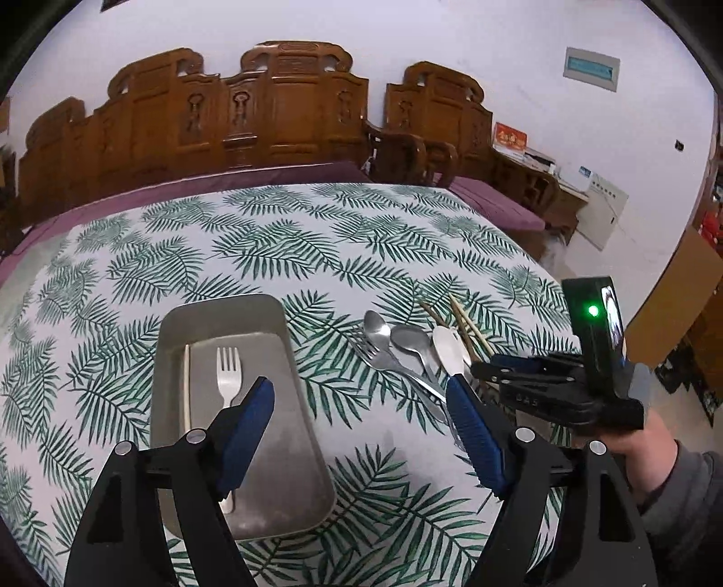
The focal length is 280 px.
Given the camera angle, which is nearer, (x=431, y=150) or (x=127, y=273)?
(x=127, y=273)

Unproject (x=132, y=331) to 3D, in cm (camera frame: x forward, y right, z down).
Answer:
(25.4, -28.0, 2.9)

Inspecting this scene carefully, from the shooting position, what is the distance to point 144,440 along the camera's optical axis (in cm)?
17.3

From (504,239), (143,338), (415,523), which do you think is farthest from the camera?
(504,239)

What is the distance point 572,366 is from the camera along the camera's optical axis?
0.19 meters

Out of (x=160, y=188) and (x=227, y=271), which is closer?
(x=227, y=271)

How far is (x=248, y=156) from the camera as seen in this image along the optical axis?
1.04m

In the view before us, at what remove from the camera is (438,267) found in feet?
1.43

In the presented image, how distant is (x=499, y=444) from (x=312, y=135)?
4.413 feet

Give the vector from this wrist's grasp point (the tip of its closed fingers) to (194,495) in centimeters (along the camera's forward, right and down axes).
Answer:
(-8.2, -4.2, 1.3)

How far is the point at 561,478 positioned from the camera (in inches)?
2.18

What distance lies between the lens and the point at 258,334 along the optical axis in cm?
28.0

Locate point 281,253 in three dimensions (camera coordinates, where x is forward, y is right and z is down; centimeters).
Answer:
(39.8, -11.8, -8.1)

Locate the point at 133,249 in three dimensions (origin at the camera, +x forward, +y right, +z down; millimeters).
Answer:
(371, -413, -106)

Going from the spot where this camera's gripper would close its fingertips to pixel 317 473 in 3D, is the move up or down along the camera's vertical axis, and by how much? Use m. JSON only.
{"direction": "down", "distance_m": 0.098}

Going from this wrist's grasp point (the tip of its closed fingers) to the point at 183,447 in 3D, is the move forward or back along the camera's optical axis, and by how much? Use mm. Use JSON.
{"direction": "back", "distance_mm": 66}

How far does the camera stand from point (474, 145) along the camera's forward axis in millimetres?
1332

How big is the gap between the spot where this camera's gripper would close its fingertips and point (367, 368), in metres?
0.15

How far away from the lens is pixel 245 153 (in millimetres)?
1030

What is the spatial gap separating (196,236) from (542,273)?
2.205ft

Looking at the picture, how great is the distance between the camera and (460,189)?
110.3 centimetres

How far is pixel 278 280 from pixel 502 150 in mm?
1732

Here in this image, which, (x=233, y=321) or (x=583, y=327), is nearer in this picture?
(x=583, y=327)

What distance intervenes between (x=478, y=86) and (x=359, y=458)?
1.82 m

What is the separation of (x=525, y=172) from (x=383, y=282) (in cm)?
133.7

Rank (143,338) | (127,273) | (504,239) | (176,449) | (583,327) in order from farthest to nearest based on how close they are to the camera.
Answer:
(504,239)
(127,273)
(143,338)
(583,327)
(176,449)

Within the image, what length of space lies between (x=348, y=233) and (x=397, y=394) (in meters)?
0.31
